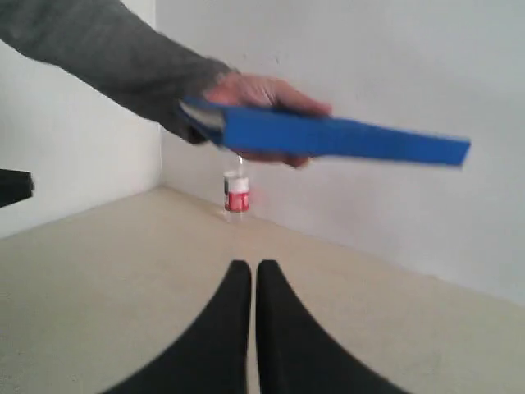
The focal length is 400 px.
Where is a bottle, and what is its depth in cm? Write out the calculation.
Position in the image: (235, 174)
Edge pixels: (224, 187), (249, 187)
Span in the image = 249 - 224 = 25 px
Actual span ≈ 6.1 cm
Depth = focal length * actual span / span in the image = 400 * 6.1 / 25 = 97.6 cm
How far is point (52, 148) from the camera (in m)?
1.016
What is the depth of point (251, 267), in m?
0.110
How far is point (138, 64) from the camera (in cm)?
38.5
